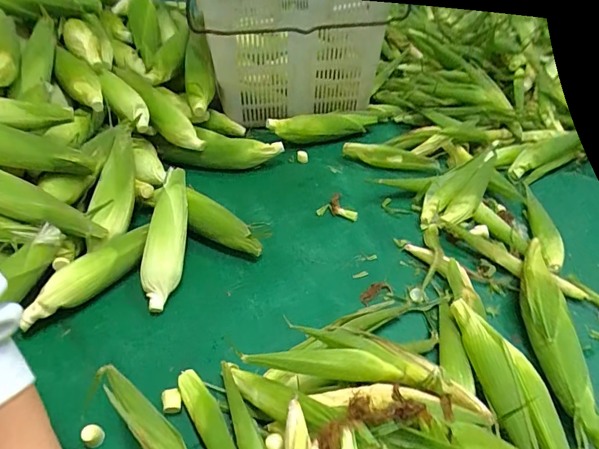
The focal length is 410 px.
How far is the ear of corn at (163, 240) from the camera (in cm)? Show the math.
Opposite edges: (180, 168), (153, 312)
Real size: about 25.0 cm
Apparent size = sqrt((180 - 153)^2 + (312 - 168)^2) = 147 px
Distance from the camera = focal length * real size / apparent size = 410 * 25.0 / 147 = 69.7 cm
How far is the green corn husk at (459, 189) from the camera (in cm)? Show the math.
Opposite edges: (492, 150), (422, 229)
Real size: about 21.7 cm
Apparent size = sqrt((492 - 422)^2 + (229 - 150)^2) = 106 px
Distance from the camera = focal length * real size / apparent size = 410 * 21.7 / 106 = 83.9 cm
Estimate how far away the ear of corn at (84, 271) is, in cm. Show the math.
Opposite edges: (21, 316), (145, 242)
Real size: about 23.2 cm
Apparent size = sqrt((145 - 21)^2 + (316 - 242)^2) = 144 px
Distance from the camera = focal length * real size / apparent size = 410 * 23.2 / 144 = 66.1 cm
